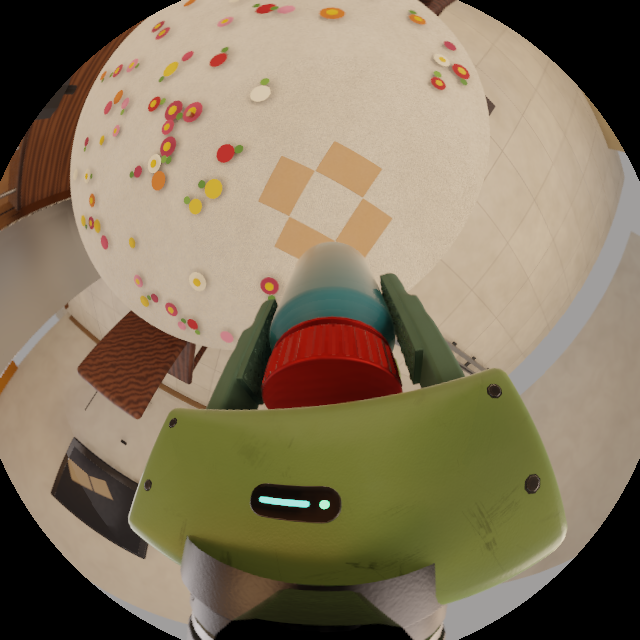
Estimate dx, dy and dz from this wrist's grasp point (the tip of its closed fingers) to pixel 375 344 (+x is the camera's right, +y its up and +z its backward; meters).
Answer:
(0.014, -0.026, 0.070)

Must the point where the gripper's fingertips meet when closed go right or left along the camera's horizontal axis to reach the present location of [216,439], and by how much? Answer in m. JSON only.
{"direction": "left", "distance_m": 0.035}

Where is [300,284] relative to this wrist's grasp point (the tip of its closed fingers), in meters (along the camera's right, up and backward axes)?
(-0.017, 0.002, 0.038)

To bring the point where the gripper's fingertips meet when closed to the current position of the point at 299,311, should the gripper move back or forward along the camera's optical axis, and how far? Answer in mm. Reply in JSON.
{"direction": "back", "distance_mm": 52}

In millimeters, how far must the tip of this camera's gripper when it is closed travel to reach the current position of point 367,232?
407

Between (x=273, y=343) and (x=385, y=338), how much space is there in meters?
0.056

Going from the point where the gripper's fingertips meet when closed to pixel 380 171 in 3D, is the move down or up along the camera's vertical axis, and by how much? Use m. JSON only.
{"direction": "up", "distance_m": 0.330}

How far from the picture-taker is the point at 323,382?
73mm

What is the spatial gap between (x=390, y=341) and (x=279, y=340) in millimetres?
54

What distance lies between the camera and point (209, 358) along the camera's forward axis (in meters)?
1.886

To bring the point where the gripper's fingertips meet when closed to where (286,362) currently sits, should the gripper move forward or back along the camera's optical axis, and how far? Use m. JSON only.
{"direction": "back", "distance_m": 0.074}

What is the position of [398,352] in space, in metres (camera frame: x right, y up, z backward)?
(0.677, -0.280, -1.712)

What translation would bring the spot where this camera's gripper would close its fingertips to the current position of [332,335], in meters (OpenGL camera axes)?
(-0.002, -0.022, 0.070)

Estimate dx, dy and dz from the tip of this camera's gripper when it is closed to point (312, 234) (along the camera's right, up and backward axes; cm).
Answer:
(-2.5, 19.6, -34.8)

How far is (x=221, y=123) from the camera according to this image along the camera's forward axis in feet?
1.035

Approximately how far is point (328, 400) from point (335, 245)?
0.118 m

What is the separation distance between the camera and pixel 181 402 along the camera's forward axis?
7.587ft

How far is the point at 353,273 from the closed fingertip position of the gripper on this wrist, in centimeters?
3.6

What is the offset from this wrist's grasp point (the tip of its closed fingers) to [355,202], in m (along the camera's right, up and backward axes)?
(0.078, 0.263, -0.296)

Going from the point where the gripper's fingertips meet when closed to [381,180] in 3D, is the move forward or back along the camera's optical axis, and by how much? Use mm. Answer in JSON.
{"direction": "forward", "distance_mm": 259}
